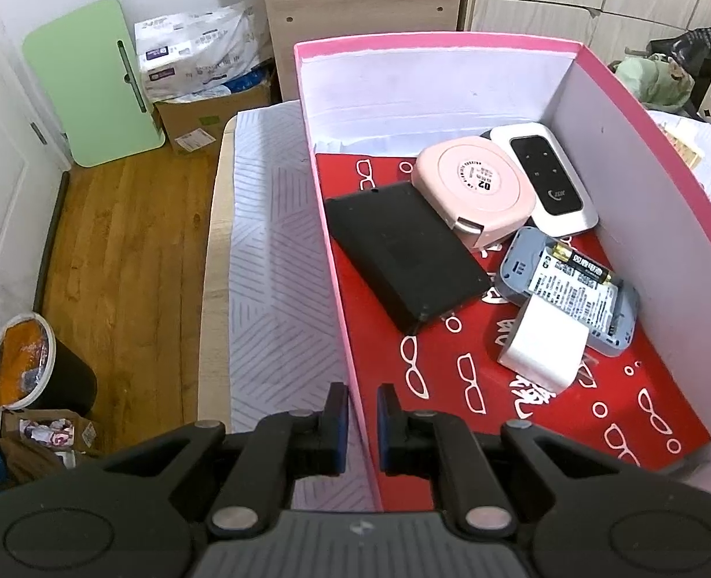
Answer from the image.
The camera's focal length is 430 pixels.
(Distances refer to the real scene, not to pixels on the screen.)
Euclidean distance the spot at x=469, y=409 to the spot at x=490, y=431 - 16 millimeters
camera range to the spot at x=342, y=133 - 301 millimeters
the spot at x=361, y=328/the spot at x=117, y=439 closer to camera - The spot at x=361, y=328
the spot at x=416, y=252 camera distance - 238 millimeters
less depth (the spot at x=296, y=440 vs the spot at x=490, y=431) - The spot at x=296, y=440
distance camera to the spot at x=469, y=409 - 210 millimeters
